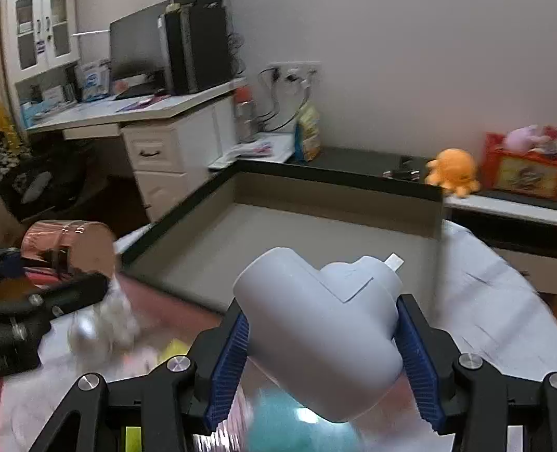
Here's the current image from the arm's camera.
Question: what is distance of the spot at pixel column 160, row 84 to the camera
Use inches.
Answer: Estimated at 56.7 inches.

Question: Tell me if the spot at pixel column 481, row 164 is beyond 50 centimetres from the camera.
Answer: yes

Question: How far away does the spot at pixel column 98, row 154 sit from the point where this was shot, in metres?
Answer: Roughly 2.286 metres from the viewpoint.

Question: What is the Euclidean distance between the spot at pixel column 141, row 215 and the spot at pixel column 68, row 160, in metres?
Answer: About 0.611 metres apart.

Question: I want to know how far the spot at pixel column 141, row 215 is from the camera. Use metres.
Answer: Around 1.895 metres.

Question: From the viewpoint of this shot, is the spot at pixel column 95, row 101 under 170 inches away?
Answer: yes

